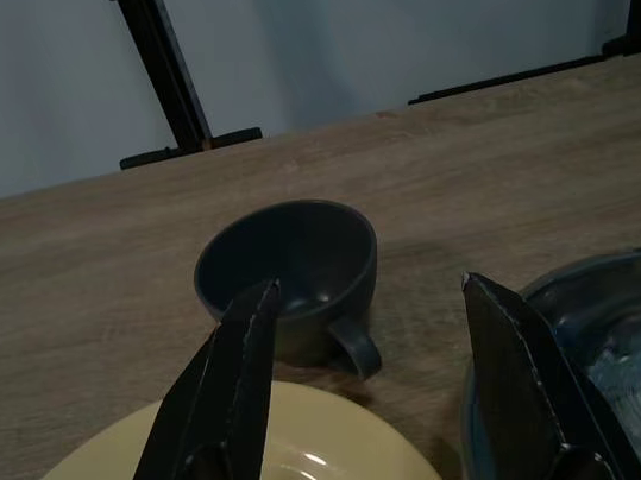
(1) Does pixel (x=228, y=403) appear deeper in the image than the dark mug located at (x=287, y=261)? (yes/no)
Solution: no
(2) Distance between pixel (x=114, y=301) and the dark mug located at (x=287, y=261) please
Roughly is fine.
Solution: 5 inches
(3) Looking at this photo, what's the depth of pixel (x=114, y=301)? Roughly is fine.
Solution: 13 inches
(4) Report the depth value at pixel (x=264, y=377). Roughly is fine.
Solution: 3 inches
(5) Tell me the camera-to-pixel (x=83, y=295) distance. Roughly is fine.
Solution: 14 inches
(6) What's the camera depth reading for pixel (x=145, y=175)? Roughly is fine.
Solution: 19 inches
